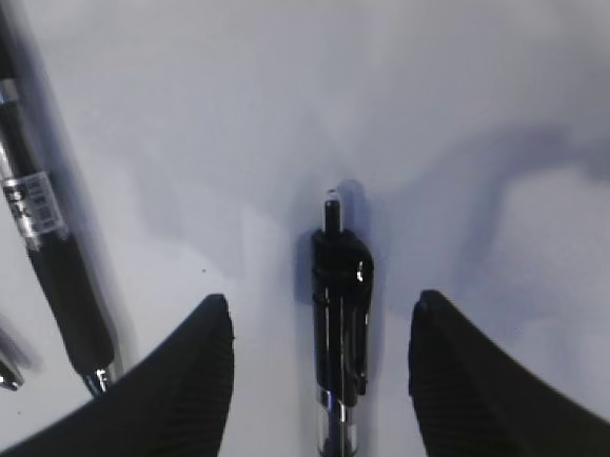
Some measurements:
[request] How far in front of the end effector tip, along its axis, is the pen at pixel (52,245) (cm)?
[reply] 2.0 centimetres
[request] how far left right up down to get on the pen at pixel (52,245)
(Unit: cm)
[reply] left 6.8 centimetres, then up 0.7 centimetres
